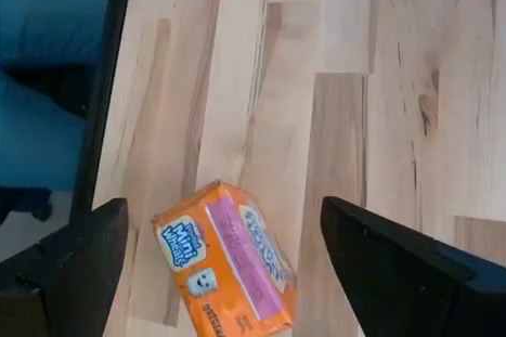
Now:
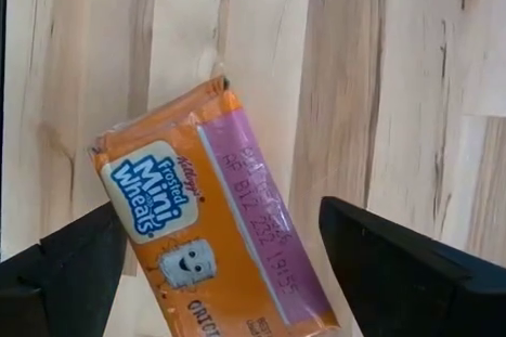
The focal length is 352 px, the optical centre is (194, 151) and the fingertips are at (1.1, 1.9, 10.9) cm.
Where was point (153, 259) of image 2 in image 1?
[183, 280]
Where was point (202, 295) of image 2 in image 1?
[210, 301]
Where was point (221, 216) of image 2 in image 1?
[219, 254]
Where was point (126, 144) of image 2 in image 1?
[169, 217]
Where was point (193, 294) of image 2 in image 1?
[205, 300]
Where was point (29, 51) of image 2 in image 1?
[118, 150]
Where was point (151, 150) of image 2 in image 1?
[181, 219]
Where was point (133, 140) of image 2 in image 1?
[174, 214]
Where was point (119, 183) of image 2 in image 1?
[165, 238]
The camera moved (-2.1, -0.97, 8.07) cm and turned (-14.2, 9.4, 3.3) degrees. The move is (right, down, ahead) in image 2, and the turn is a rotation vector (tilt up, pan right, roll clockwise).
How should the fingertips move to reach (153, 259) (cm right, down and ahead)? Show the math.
Same point in image 1: (183, 280)
Lens distortion: small
Corrected for the turn = (183, 280) rotated by (14.2, -9.4, -3.3) degrees = (131, 191)
Disparity in y = 191 - 259 = -68 px
Pixels from centre = 191 - 151 = 40 px
Depth = (focal length * move down - pixels from centre * move ahead) / disparity = (352 * (-0.97) - 40 * 8.07) / (-68) = (-341.44 - 322.8) / (-68) = -664.24 / (-68) = 9.8 cm
Right of the camera = (x - centre x) * depth / focal length = (153 - 194) * 9.8 / 352 = -1.1 cm
Down from the camera = (y - centre y) * depth / focal length = (259 - 151) * 9.8 / 352 = 3.0 cm
From the fingertips = (right, down, depth) - fingertips = (-1.1, 3.0, 9.8) - (1.1, 1.9, 10.9) = (-2.2, 1.1, -1.1) cm
Between the fingers? maybe
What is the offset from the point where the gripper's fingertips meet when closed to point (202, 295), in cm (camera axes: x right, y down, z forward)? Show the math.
Same point in image 1: (210, 301)
Lens distortion: small
Corrected for the turn = (210, 301) rotated by (14.2, -9.4, -3.3) degrees = (158, 207)
Disparity in y = 207 - 295 = -88 px
Pixels from centre = 207 - 151 = 56 px
Depth = (focal length * move down - pixels from centre * move ahead) / disparity = (352 * (-0.97) - 56 * 8.07) / (-88) = (-341.44 - 451.92) / (-88) = -793.36 / (-88) = 9.0 cm
Right of the camera = (x - centre x) * depth / focal length = (202 - 194) * 9.0 / 352 = 0.2 cm
Down from the camera = (y - centre y) * depth / focal length = (295 - 151) * 9.0 / 352 = 3.7 cm
From the fingertips = (right, down, depth) - fingertips = (0.2, 3.7, 9.0) - (1.1, 1.9, 10.9) = (-0.9, 1.8, -1.9) cm
Between the fingers? maybe
